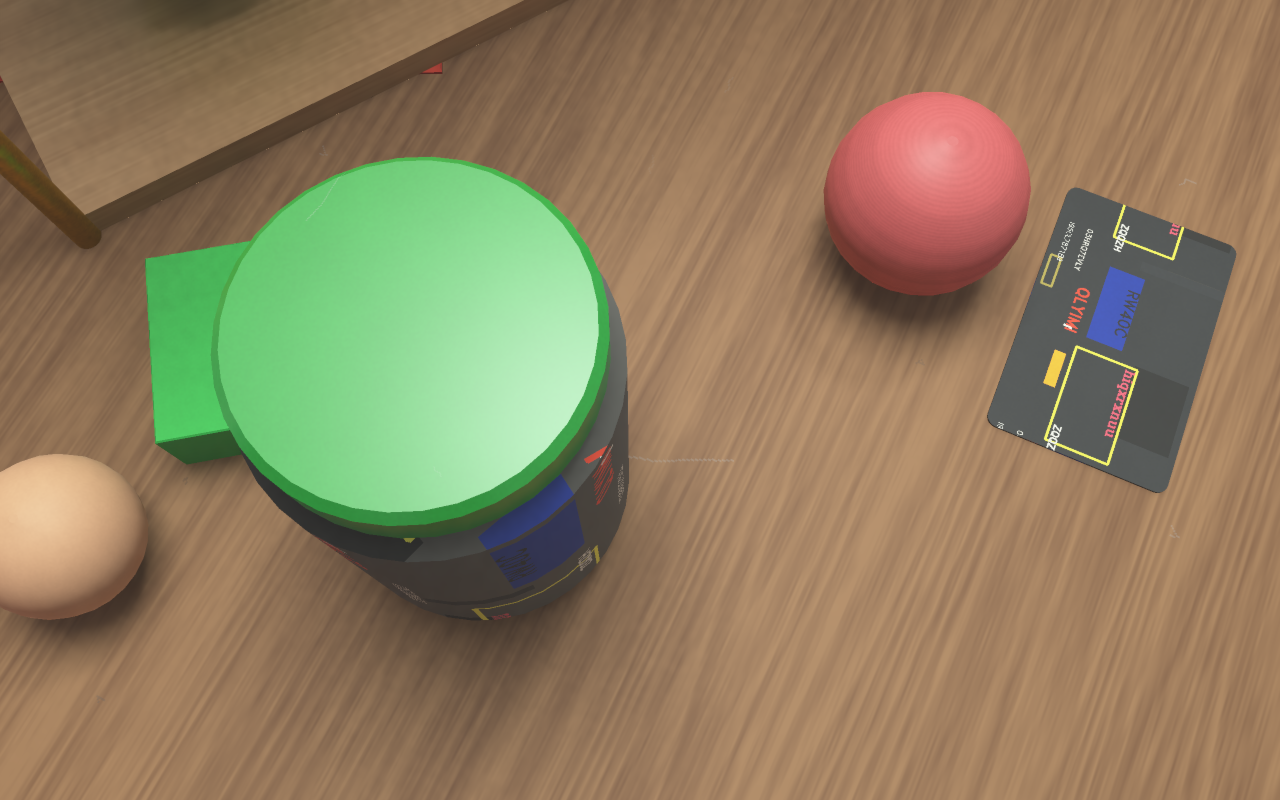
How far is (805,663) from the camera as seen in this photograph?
293mm

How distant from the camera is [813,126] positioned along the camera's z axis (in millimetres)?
347

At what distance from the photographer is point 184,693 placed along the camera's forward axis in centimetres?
28.9

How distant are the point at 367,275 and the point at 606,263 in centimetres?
13.6

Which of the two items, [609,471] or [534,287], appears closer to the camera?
[534,287]

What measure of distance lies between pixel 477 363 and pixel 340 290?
30 millimetres

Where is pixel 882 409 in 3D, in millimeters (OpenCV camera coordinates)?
(71, 3, 316)

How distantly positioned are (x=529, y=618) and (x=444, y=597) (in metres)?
0.051

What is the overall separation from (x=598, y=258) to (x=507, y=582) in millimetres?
124

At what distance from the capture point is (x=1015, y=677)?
292mm

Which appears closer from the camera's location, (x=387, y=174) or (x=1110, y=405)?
(x=387, y=174)

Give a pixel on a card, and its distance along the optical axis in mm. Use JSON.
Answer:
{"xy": [1114, 339], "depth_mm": 323}

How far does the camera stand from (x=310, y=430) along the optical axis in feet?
0.632

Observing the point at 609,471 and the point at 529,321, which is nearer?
the point at 529,321

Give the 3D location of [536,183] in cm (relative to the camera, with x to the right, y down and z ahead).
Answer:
(-3.3, -6.8, 33.9)

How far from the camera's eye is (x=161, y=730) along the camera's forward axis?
0.286 m

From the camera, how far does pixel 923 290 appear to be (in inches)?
11.84

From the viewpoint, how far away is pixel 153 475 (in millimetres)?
309
